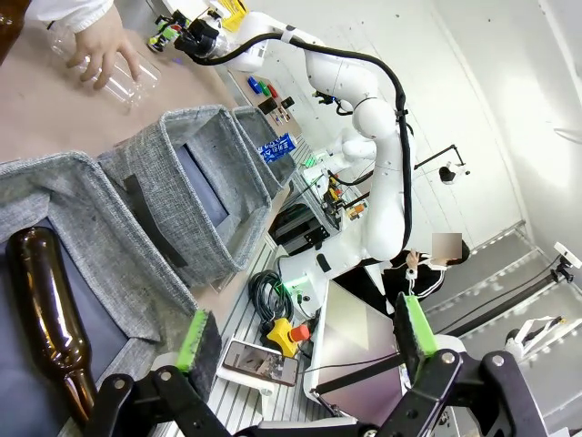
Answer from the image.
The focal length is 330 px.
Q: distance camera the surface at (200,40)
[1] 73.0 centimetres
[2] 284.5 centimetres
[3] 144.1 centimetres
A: 1
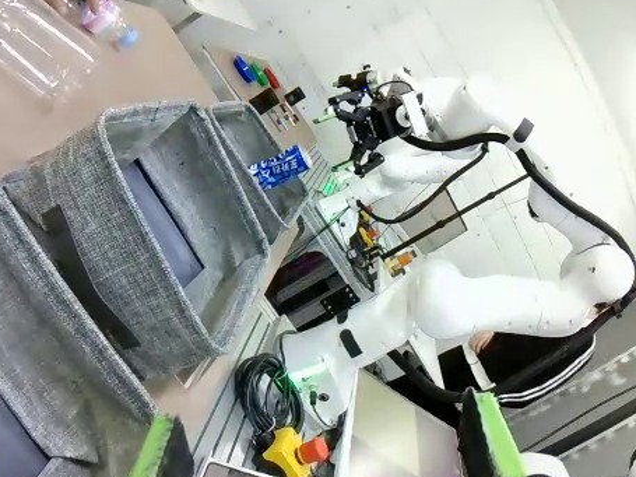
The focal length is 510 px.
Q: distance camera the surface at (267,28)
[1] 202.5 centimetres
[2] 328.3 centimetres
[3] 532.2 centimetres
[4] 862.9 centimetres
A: 2
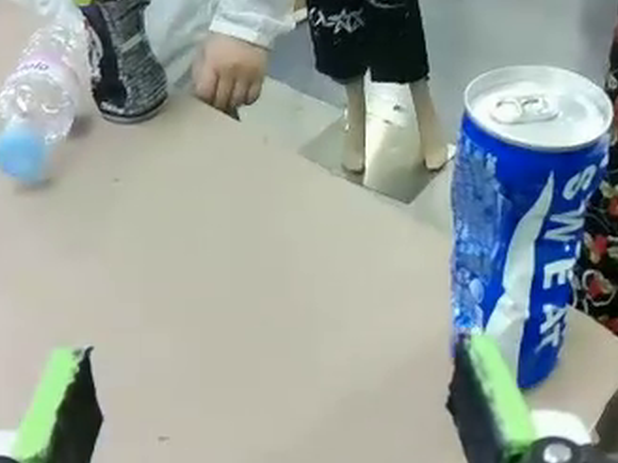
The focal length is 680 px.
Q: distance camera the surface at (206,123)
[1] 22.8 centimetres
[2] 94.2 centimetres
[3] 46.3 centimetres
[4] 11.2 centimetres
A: 3
